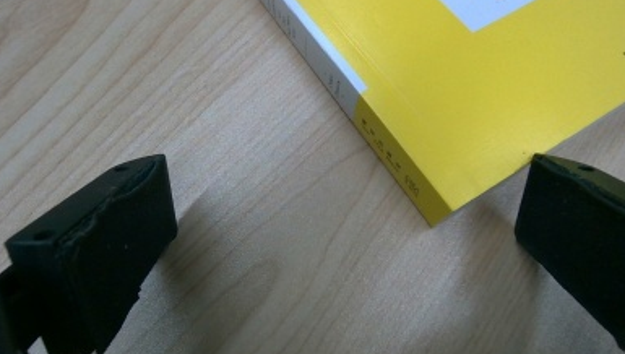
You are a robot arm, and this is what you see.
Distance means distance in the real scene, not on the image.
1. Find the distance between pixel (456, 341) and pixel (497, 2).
98 mm
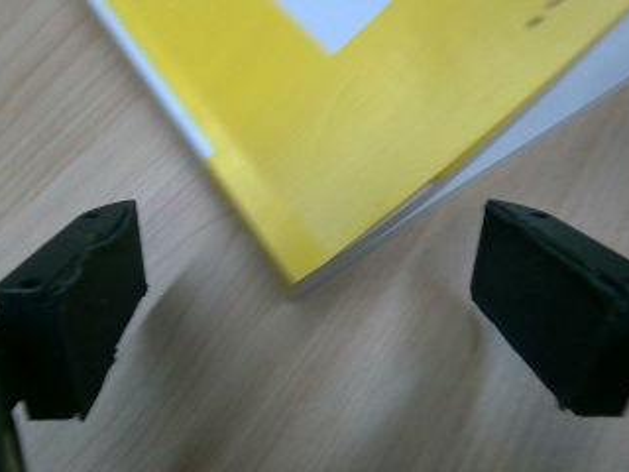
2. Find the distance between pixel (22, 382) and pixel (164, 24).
96 mm
